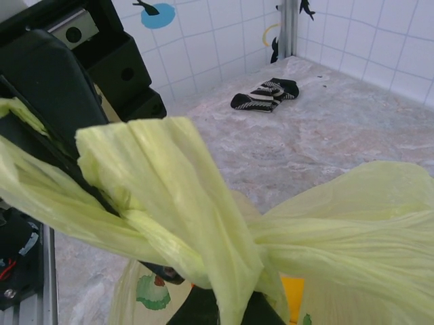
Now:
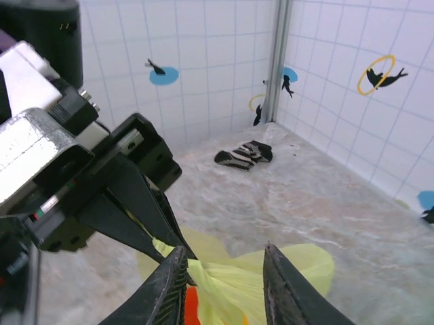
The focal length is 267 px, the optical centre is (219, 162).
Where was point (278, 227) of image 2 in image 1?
[317, 169]
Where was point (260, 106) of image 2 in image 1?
[275, 39]
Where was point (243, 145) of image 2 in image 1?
[261, 85]
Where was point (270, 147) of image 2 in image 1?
[294, 81]
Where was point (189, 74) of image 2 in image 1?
[187, 9]
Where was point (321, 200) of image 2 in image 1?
[366, 131]
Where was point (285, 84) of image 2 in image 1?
[303, 5]
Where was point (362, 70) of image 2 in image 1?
out of view
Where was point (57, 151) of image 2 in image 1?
out of view
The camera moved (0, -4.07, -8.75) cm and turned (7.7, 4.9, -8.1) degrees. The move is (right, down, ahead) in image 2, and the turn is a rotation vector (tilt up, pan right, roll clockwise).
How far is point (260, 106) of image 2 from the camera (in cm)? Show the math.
Same point in image 1: (275, 39)
Lens distortion: small
Corrected for the turn = (275, 39) rotated by (-7.7, -4.9, 8.1) degrees = (263, 88)
Disparity in y = 88 - 106 = -18 px
Pixels from centre = 88 - 162 = -74 px
Depth = (focal length × move down - pixels from centre × move ahead) / disparity = (267 × (-4.07) - (-74) × (-8.75)) / (-18) = (-1086.69 - 647.5) / (-18) = -1734.19 / (-18) = 96.3 cm
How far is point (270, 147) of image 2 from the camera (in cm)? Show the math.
Same point in image 1: (294, 81)
Lens distortion: small
Corrected for the turn = (294, 81) rotated by (-7.7, -4.9, 8.1) degrees = (276, 129)
Disparity in y = 129 - 147 = -18 px
Pixels from centre = 129 - 162 = -33 px
Depth = (focal length × move down - pixels from centre × move ahead) / disparity = (267 × (-4.07) - (-33) × (-8.75)) / (-18) = (-1086.69 - 288.75) / (-18) = -1375.44 / (-18) = 76.4 cm
